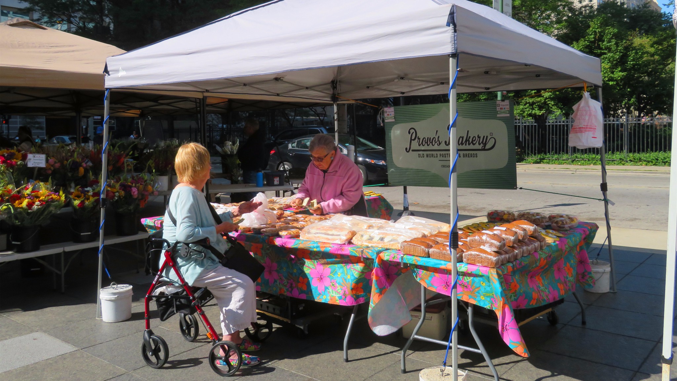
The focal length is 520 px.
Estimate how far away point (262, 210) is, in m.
4.38
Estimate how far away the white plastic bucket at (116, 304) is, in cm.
461.7
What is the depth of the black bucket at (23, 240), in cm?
519.5
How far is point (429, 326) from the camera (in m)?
3.79
